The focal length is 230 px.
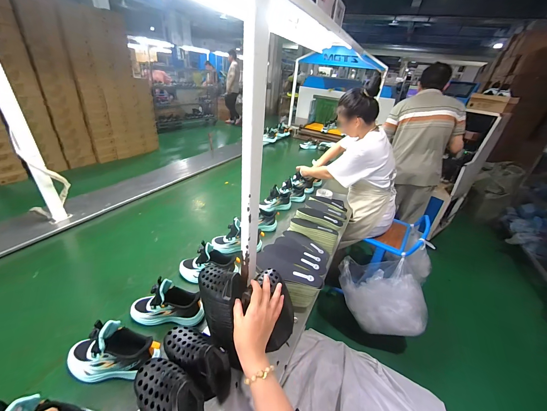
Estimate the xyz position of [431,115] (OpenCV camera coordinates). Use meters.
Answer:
(1.000, -0.566, 1.460)

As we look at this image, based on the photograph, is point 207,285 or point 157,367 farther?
point 207,285

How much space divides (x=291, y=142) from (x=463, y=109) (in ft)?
5.422

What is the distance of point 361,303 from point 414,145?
43.10 inches

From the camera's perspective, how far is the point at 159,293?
59.6cm

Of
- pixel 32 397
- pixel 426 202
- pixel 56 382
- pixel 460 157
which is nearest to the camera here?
pixel 32 397

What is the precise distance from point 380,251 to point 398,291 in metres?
0.214

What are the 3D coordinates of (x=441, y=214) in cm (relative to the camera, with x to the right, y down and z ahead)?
(135.0, 7.2, 185.5)

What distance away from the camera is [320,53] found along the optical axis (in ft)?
7.247

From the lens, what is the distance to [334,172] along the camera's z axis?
1225 millimetres

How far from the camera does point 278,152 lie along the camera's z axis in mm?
2507

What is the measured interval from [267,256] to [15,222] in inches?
40.05

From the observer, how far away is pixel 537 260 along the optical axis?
161.9 centimetres

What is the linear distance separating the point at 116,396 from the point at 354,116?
1.278 metres

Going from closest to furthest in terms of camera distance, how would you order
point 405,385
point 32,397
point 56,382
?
point 32,397 < point 56,382 < point 405,385

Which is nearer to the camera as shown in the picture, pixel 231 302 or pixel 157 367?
pixel 157 367

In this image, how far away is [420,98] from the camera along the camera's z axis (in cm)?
146.9

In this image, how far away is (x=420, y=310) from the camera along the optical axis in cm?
111.6

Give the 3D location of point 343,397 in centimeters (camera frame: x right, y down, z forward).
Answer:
(22.7, 62.6, 75.2)

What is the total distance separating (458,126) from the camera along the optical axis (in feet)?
4.566

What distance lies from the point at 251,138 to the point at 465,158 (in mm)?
2087

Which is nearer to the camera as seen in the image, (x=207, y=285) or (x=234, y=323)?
(x=234, y=323)

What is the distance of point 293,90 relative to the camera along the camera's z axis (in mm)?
2460
